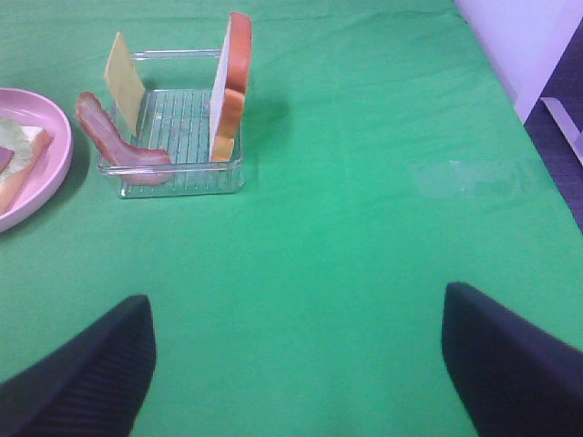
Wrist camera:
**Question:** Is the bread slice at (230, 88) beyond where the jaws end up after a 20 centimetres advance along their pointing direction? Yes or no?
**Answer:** Yes.

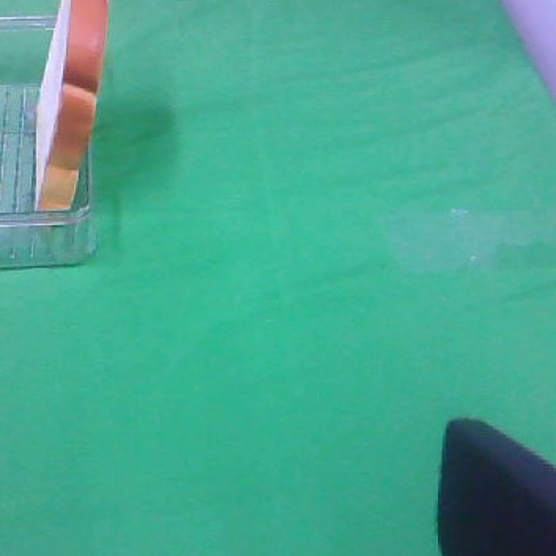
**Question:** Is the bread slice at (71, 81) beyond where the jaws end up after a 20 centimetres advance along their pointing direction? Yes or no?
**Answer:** Yes.

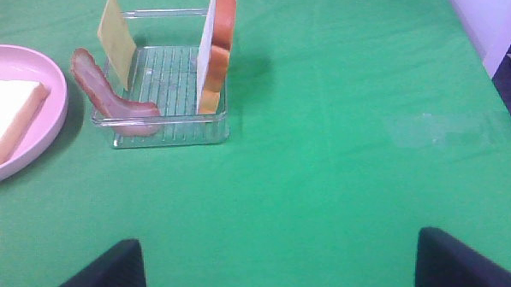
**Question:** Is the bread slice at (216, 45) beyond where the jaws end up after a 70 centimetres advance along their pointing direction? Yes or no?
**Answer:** No.

